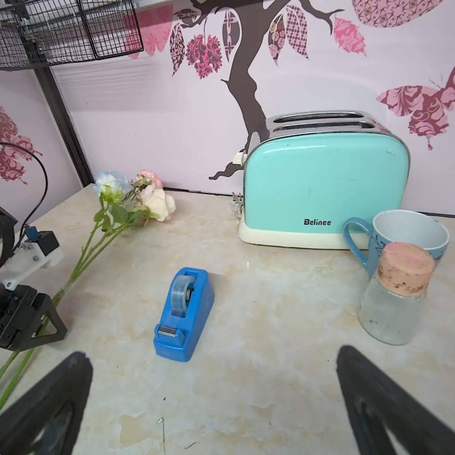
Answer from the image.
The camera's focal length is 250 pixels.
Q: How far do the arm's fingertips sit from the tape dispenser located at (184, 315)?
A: Around 11.0 in to the tape dispenser located at (184, 315).
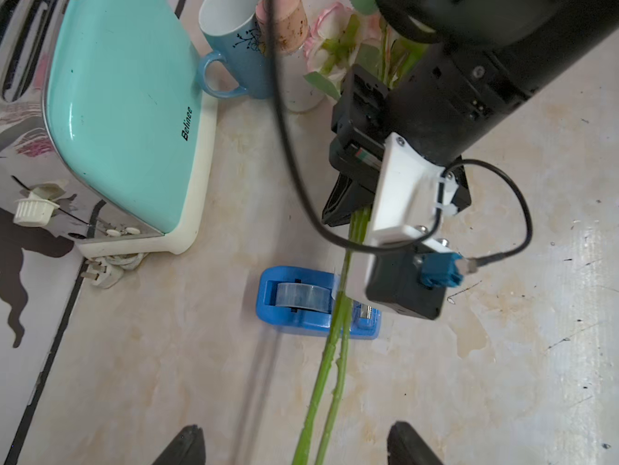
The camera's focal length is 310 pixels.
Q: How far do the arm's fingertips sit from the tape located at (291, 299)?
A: Around 7.1 in to the tape located at (291, 299).
